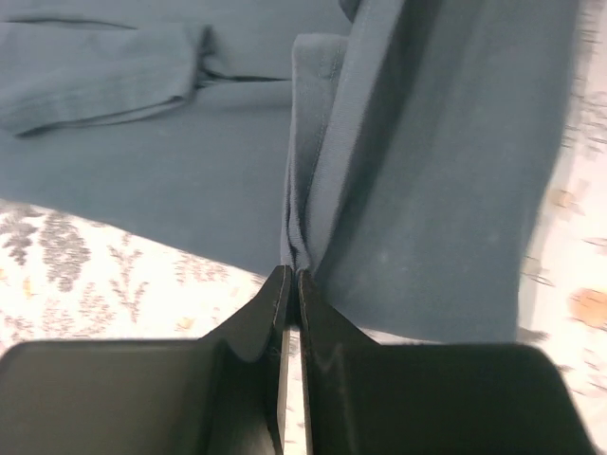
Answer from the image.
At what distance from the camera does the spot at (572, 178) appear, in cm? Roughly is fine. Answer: Around 19 centimetres.
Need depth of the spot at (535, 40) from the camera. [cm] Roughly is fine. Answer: Its depth is about 19 centimetres.
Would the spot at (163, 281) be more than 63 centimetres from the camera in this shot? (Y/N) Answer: N.
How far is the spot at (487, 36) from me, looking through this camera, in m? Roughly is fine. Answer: About 0.19 metres.
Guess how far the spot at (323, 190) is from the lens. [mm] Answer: 160 millimetres.
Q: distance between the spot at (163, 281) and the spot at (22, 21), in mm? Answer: Estimated: 266 millimetres.
